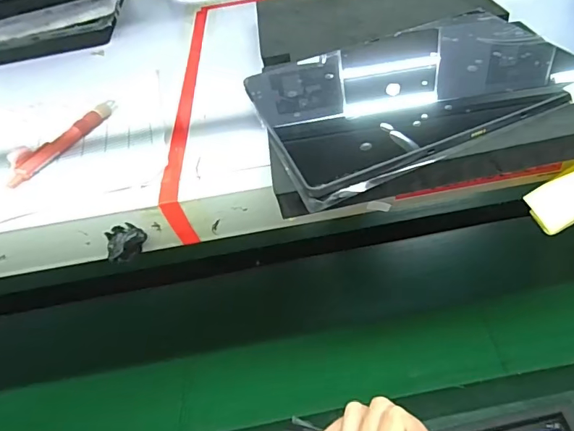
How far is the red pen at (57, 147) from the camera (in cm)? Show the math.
Opposite edges: (12, 169), (116, 106)
Physical size across the line of sight ≈ 11.2 cm
Apparent size = √((116 - 12)² + (169 - 106)²) = 122 px
Focal length ≈ 440 px
Distance from the camera = focal length · physical size / apparent size = 440 · 11.2 / 122 = 40.4 cm
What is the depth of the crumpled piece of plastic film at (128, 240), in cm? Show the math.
Opposite edges: (104, 234), (147, 234)
Physical size across the line of sight ≈ 3.5 cm
Apparent size = 147 - 104 = 43 px
Distance from the camera = focal length · physical size / apparent size = 440 · 3.5 / 43 = 35.8 cm
